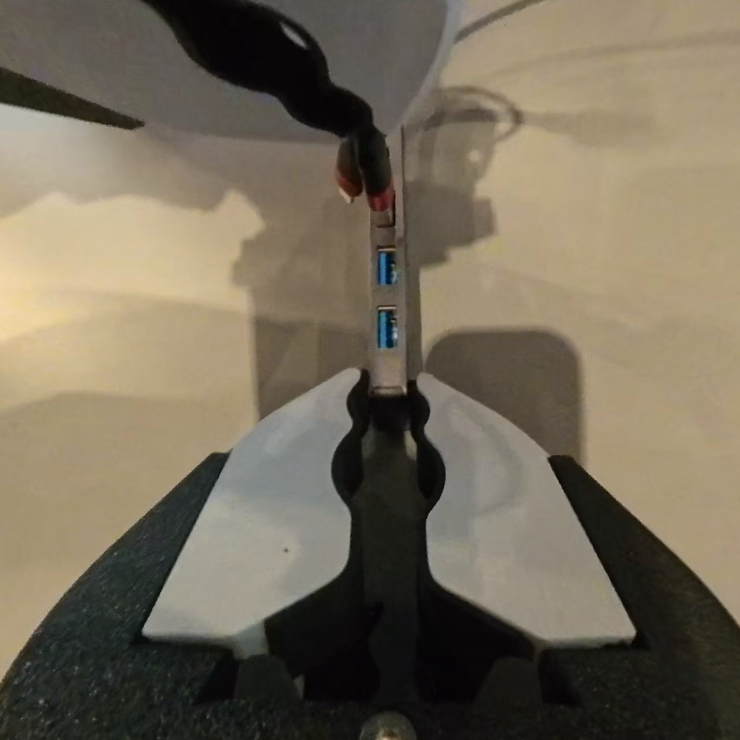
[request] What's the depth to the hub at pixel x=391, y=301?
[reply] 13.3cm.
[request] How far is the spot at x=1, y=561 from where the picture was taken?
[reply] About 16.6cm.
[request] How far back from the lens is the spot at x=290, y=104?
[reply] Estimated at 9.8cm.
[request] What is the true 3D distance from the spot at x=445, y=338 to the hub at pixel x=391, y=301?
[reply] It's about 3.3cm.
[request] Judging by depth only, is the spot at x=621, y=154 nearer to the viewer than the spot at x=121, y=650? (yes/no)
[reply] no
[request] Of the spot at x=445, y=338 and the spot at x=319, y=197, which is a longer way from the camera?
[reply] It's the spot at x=319, y=197.
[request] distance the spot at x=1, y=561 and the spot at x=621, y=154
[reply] My estimate is 25.6cm.
